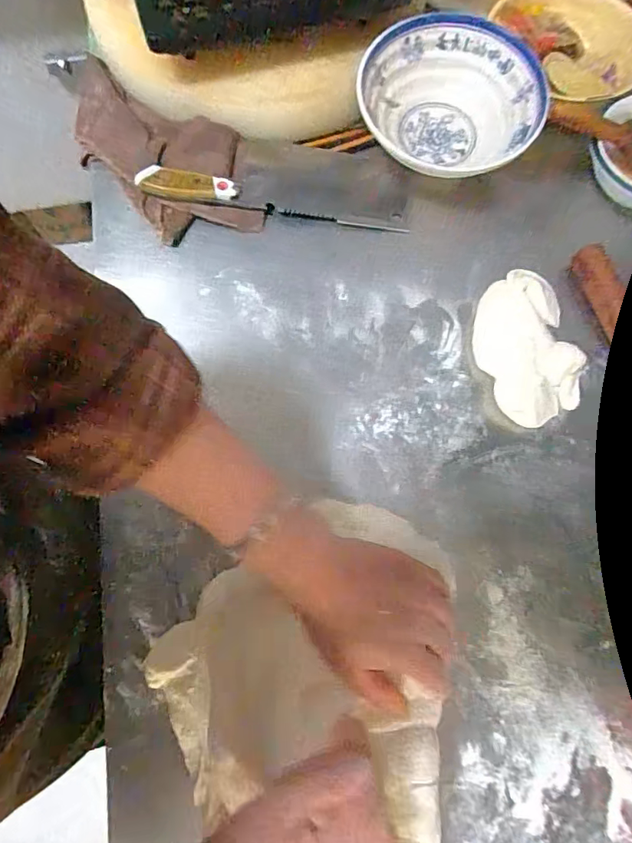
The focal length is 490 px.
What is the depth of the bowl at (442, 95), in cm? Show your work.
Edges: (356, 94), (550, 94)
True size ≈ 22.0 cm
Size in the image = 550 - 356 = 194 px
Depth = focal length × true size / size in the image = 490 × 22.0 / 194 = 55.6 cm
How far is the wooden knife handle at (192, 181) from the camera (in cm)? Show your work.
Edges: (135, 177), (238, 196)
True size ≈ 11.7 cm
Size in the image = √((238 - 135)² + (196 - 177)²) = 105 px
Depth = focal length × true size / size in the image = 490 × 11.7 / 105 = 54.6 cm
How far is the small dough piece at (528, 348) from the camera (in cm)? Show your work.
Edges: (492, 283), (558, 416)
True size ≈ 15.2 cm
Size in the image = √((558 - 492)² + (416 - 283)²) = 148 px
Depth = focal length × true size / size in the image = 490 × 15.2 / 148 = 50.3 cm
